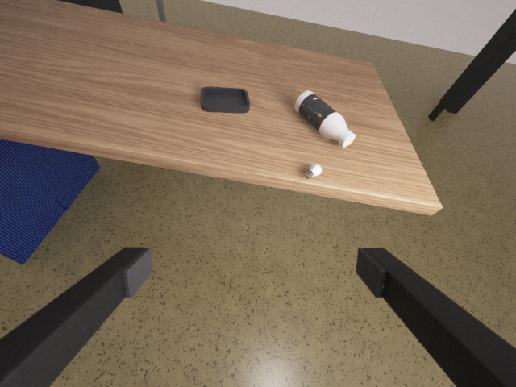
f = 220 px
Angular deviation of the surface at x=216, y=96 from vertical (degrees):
88
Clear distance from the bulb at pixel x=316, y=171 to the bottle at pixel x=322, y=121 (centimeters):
8
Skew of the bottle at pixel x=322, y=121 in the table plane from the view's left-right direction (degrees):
59
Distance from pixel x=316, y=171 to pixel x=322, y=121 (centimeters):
13
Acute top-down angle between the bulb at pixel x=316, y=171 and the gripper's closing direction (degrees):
43
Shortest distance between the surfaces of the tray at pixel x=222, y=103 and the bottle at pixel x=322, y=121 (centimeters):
10
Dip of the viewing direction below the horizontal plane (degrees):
52
